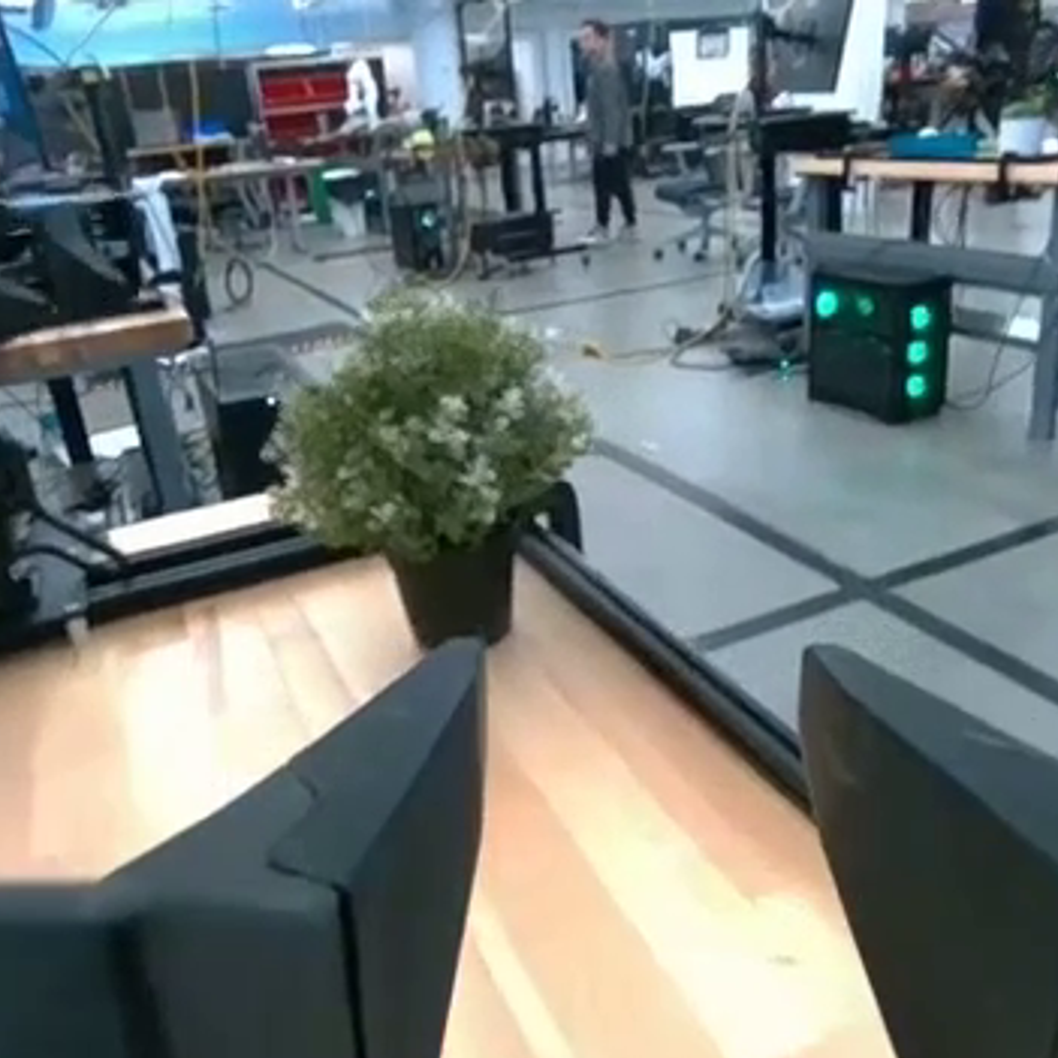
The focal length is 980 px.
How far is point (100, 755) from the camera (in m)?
0.550
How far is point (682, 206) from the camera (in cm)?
573.6
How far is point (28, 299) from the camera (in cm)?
45.8
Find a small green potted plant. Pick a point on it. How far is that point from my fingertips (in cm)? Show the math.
Where the fingertips would meet: pixel (638, 706), depth: about 10.9 cm
Small green potted plant: pixel (423, 450), depth: about 52.7 cm
Forward = object depth - fingertip depth = 52.7 - 10.9 = 41.8 cm
Right of the fingertips: about -7.5 cm
Down from the fingertips: about -6.7 cm
Straight-line distance = sqrt(forward^2 + right^2 + down^2) = sqrt(41.8^2 + (-7.5)^2 + (-6.7)^2) = 43.0 cm
